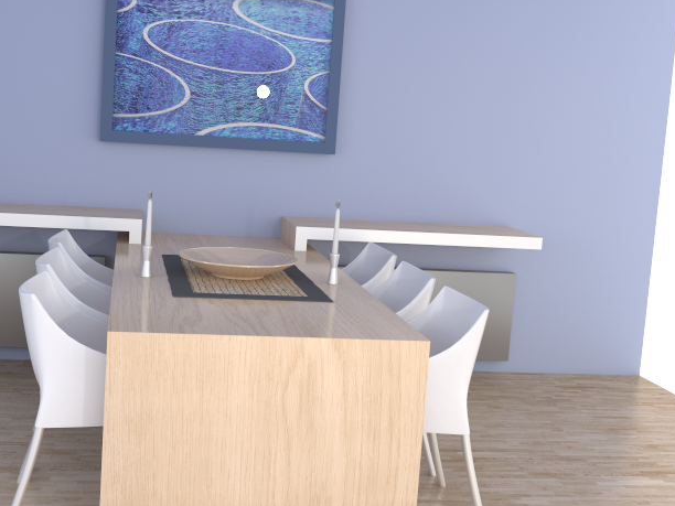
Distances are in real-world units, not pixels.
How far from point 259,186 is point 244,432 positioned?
7.98 ft

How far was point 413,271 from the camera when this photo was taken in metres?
4.24

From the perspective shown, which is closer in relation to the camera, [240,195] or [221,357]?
[221,357]

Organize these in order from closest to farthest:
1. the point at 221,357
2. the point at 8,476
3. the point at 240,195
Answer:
the point at 221,357 < the point at 8,476 < the point at 240,195

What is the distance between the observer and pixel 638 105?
5.66 m

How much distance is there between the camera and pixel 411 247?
551 cm

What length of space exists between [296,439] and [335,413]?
5.8 inches

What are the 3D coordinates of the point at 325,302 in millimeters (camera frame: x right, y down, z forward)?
(-44, 182, 3608)

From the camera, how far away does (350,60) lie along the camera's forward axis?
528 cm

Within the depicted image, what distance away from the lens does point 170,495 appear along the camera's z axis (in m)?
3.01

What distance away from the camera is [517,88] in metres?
5.50

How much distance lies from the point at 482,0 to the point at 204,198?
6.11ft

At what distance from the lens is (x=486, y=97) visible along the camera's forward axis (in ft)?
17.9

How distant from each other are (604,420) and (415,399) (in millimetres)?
2128

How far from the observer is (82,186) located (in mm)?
5082

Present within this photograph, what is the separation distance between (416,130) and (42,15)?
82.1 inches

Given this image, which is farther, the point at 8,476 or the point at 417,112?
the point at 417,112

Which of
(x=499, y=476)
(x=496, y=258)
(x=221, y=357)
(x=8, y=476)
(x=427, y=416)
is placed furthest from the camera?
(x=496, y=258)

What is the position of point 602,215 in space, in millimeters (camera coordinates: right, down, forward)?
(1509, -216, 5714)

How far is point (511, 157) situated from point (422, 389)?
270 cm

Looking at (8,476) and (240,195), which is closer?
(8,476)

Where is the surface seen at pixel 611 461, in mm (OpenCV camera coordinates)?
(1174, 895, 4338)

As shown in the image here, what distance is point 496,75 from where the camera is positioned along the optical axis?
5.46m
